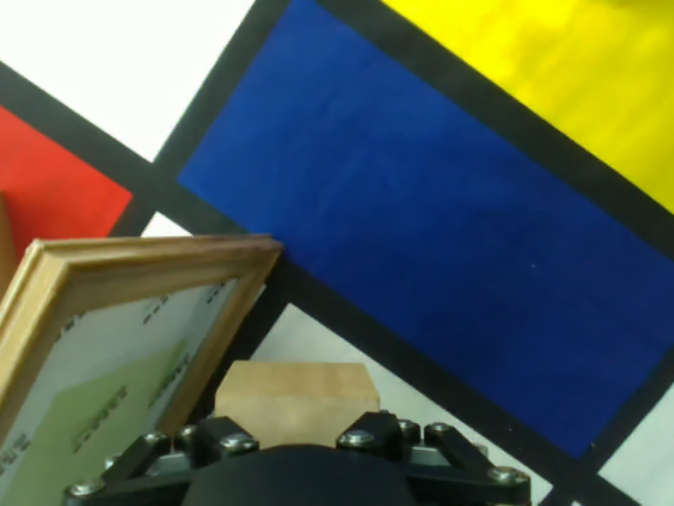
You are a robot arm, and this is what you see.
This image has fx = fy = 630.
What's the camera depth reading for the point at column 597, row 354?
48 cm
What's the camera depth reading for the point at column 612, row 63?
44 cm
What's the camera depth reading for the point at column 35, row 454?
29 cm
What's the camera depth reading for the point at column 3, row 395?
22 cm
